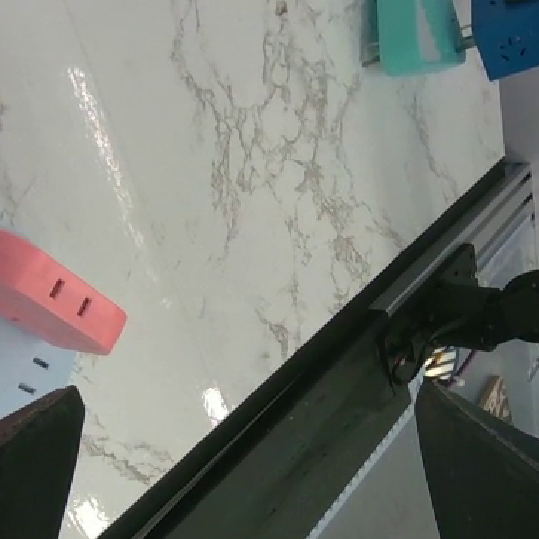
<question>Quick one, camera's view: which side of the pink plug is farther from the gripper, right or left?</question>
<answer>left</answer>
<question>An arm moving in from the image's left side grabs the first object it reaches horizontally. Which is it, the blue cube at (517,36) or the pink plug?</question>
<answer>the pink plug</answer>
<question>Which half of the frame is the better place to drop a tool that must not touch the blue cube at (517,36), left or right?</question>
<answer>left</answer>
